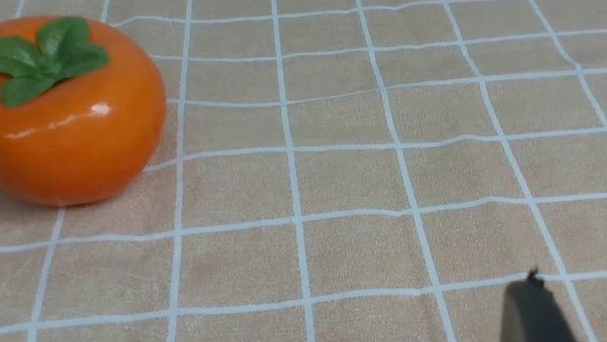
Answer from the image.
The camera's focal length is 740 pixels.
Between pixel [102, 121] and pixel [166, 137], the one closer to the camera is pixel [102, 121].
The depth of pixel [312, 109] minus the depth of the glossy orange persimmon at pixel [52, 107] comes out to 2.9 in.
Pixel [558, 198] has a depth from the camera of 12.0 in.
The distance from the camera to pixel [128, 142] comes out to 11.3 in.
